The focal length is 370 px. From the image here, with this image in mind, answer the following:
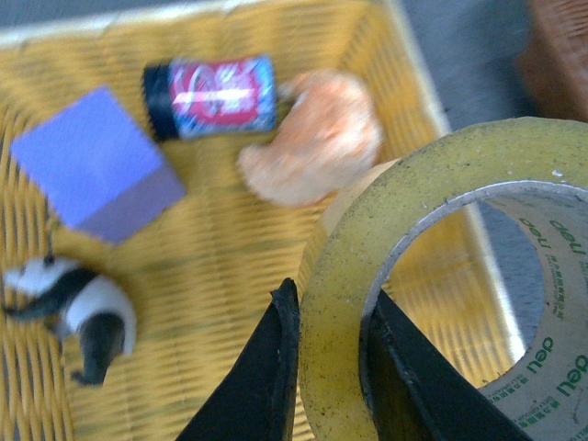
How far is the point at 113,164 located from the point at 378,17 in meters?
0.181

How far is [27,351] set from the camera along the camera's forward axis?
0.209 m

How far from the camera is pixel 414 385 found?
65 mm

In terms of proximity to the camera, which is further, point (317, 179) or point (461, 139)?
point (317, 179)

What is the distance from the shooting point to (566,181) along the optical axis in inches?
3.34

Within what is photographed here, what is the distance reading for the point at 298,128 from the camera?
0.214 metres

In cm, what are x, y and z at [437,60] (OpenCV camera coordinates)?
(11.6, -13.4, 29.3)

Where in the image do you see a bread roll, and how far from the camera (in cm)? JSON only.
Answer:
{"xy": [317, 139], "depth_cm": 20.8}

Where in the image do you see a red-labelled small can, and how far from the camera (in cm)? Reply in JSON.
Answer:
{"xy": [212, 96], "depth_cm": 21.8}

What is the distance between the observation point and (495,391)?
125mm

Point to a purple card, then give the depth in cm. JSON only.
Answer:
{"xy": [92, 164], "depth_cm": 18.3}

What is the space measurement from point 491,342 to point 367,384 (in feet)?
0.459

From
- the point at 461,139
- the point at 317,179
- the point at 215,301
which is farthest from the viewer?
the point at 215,301

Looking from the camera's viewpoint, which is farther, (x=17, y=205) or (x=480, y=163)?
(x=17, y=205)

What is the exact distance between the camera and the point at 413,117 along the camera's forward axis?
21.6 cm

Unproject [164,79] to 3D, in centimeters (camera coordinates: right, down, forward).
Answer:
(-7.6, -8.6, 21.4)

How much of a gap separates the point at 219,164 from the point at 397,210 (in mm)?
188

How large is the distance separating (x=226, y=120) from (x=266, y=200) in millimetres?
58

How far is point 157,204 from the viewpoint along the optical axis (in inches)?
8.99

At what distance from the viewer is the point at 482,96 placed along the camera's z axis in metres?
0.289
